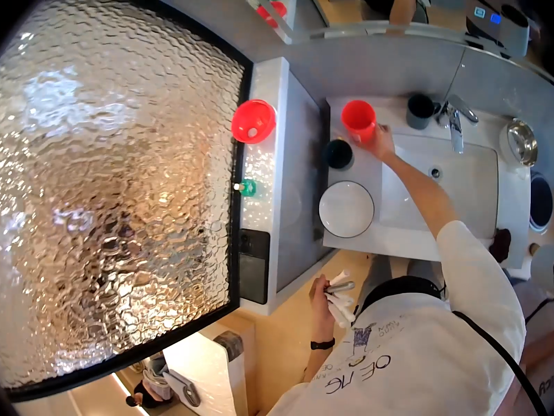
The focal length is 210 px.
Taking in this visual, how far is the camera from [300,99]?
574mm

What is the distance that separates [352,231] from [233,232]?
14.76 inches

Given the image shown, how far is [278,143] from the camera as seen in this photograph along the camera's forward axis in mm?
438

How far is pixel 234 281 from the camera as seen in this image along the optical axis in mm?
473

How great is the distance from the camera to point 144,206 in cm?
28.1

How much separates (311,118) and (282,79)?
0.244 meters

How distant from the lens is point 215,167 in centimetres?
41.2

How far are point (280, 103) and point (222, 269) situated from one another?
0.387m

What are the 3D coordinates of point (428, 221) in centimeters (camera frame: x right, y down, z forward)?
(31.3, 2.4, 36.0)

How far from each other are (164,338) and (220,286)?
18.0 centimetres

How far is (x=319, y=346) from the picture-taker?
0.424 metres

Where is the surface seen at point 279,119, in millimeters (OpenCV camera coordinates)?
(5, -192, 434)

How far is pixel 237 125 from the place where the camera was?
426 mm

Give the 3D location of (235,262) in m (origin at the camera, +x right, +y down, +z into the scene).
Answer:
(-0.096, 0.122, 0.470)

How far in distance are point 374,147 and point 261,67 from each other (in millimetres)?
366

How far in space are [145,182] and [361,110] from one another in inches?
19.62

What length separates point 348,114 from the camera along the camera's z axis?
48.1 cm

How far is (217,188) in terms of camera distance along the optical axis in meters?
0.420
